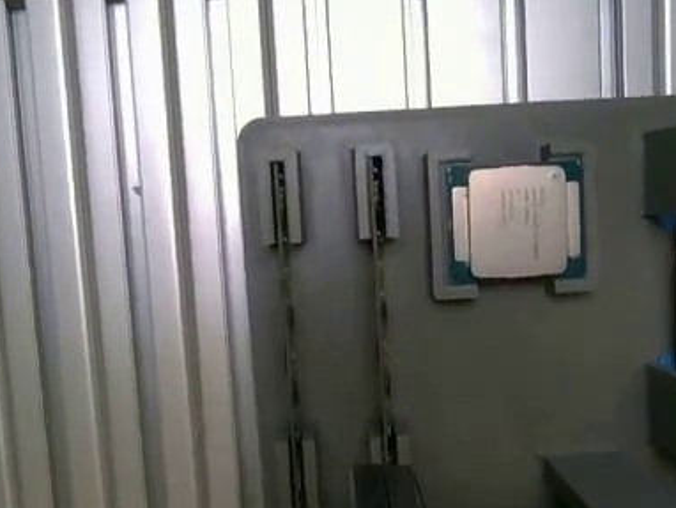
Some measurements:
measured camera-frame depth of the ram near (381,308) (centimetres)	28
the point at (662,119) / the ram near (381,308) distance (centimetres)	14
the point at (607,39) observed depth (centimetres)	29
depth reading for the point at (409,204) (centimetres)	28
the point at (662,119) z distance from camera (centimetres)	28
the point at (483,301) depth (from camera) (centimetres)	28
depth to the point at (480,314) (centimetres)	28
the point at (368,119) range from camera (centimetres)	28
